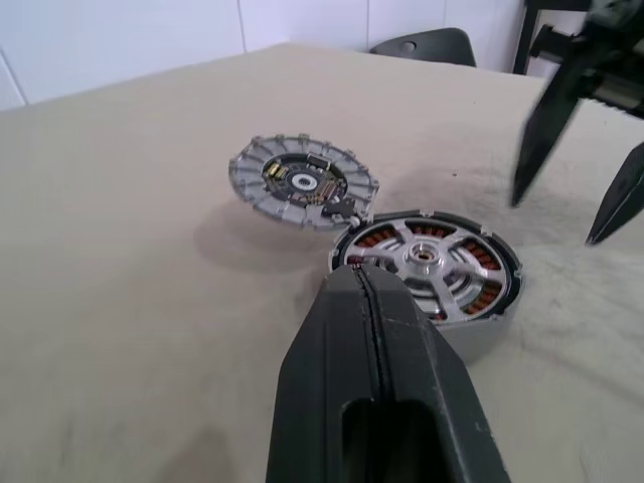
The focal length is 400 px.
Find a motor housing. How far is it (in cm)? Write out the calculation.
Position in the image: (484, 336)
Endpoints: (367, 221), (512, 319)
Size in pixels = √((512 − 367)² + (319 − 221)²) = 175 px
True size ≈ 8.1 cm
Distance from the camera = focal length × true size / size in pixels = 400 × 8.1 / 175 = 18.5 cm
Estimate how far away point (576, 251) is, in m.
0.235
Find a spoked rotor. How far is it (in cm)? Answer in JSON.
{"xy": [425, 257], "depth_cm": 18.8}
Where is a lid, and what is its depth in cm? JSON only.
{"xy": [302, 180], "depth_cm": 21.8}
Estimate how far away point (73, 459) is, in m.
0.148
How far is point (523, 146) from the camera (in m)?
0.199
